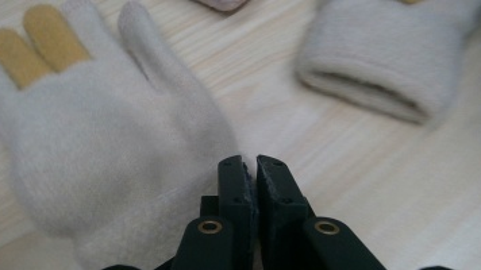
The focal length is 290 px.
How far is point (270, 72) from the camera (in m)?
0.159
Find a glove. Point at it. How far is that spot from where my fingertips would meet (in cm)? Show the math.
Where the fingertips would meet: at (249, 181), depth ≈ 11.4 cm
Glove: at (111, 124), depth ≈ 12.2 cm
Ahead = object depth - fingertip depth = 12.2 - 11.4 = 0.8 cm
Right of the fingertips ≈ -5.7 cm
Down from the fingertips ≈ -2.3 cm
Total distance = √(ahead² + right² + down²) = √(0.8² + (-5.7)² + (-2.3)²) = 6.2 cm
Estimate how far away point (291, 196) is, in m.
0.079
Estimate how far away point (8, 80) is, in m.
0.146
